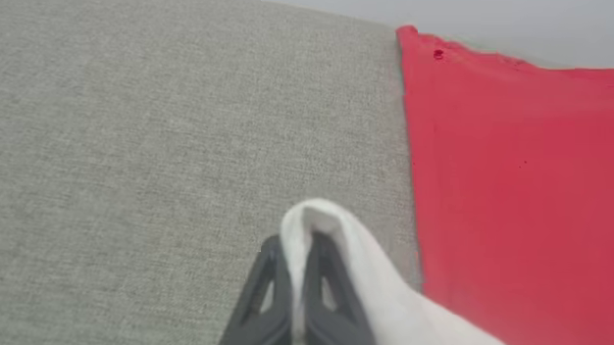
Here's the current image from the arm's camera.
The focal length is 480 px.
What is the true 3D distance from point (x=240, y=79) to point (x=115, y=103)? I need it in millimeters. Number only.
68
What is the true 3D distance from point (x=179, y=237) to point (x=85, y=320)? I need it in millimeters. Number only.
44
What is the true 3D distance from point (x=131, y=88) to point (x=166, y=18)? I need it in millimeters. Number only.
94
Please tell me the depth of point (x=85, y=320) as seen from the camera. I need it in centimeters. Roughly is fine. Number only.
15
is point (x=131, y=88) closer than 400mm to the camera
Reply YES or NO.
YES
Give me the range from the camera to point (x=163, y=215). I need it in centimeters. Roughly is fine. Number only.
19
